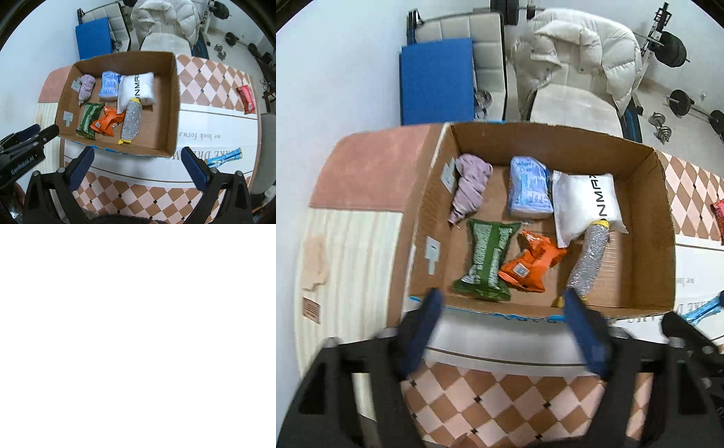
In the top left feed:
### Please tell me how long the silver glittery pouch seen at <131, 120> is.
12.0 centimeters.

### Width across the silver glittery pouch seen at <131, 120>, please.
4.3 centimeters.

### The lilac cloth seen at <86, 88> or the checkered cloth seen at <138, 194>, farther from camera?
The lilac cloth.

